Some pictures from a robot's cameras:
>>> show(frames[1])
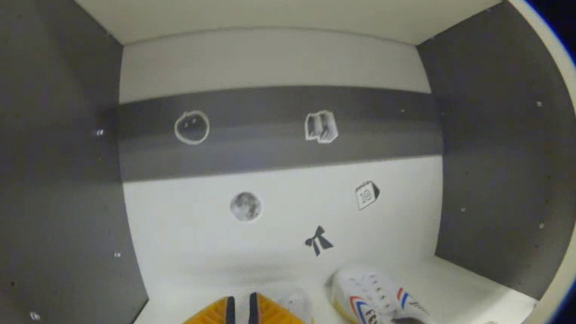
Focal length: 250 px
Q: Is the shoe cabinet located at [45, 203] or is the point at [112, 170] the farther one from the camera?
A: The point at [112, 170]
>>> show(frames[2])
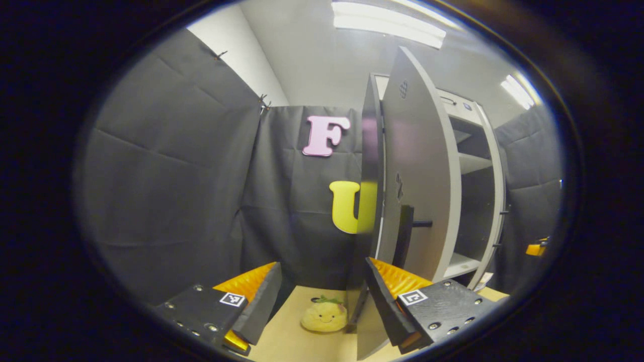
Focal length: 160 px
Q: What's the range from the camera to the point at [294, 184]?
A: 96.6 centimeters
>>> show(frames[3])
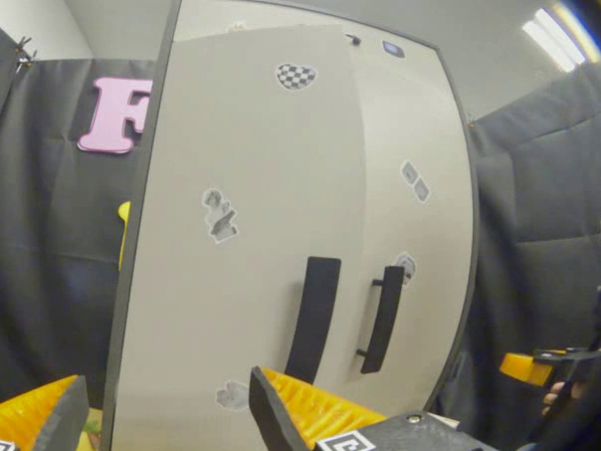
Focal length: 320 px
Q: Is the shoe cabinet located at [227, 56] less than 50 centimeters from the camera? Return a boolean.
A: True
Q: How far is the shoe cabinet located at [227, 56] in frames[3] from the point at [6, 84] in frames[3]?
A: 106.0 centimeters
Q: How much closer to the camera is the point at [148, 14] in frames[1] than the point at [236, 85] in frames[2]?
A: 53.0 centimeters
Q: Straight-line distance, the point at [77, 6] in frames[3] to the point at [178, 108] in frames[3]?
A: 272.3 centimeters
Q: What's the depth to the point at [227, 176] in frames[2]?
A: 78.9 centimeters
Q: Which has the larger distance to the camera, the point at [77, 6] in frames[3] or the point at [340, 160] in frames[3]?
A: The point at [77, 6] in frames[3]
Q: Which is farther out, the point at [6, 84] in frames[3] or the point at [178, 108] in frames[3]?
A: The point at [6, 84] in frames[3]
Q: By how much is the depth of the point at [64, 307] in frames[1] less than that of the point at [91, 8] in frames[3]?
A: 154.2 centimeters
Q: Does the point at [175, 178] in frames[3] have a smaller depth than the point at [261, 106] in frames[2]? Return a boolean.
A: True
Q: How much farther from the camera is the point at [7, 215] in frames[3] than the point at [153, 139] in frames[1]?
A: 39.8 centimeters
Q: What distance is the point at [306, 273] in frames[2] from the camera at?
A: 86.0 centimeters
